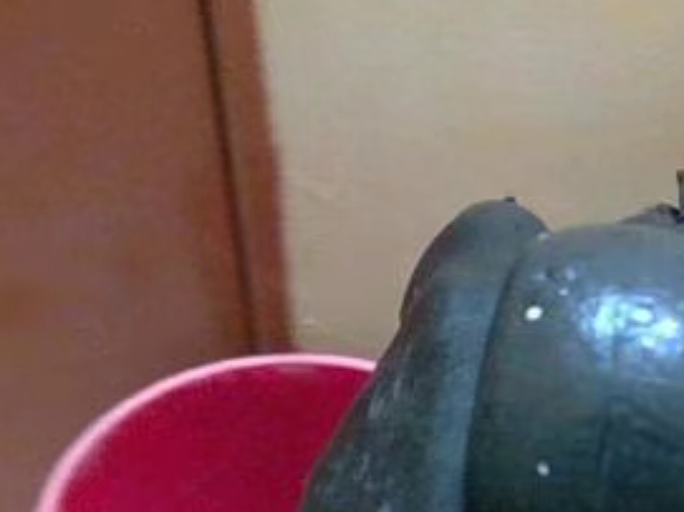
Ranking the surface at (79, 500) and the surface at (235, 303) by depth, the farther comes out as the surface at (235, 303).
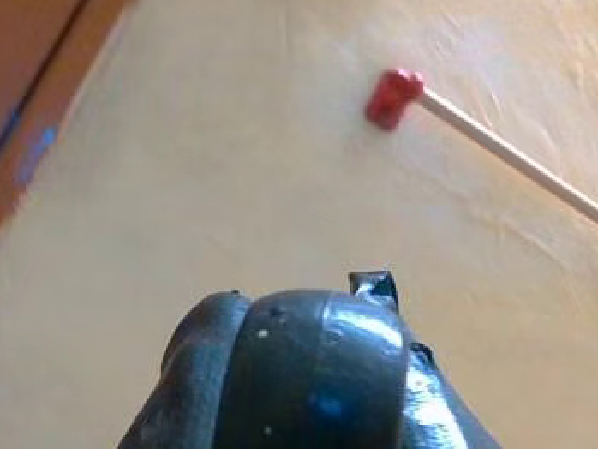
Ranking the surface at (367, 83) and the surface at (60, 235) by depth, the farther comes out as the surface at (367, 83).
